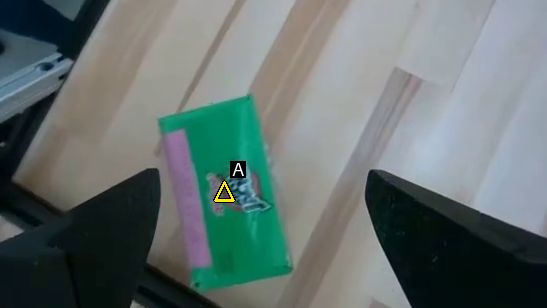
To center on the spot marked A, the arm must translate left.
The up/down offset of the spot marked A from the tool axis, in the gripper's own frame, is 1.2 centimetres down.
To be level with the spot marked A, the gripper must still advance 1.4 centimetres.
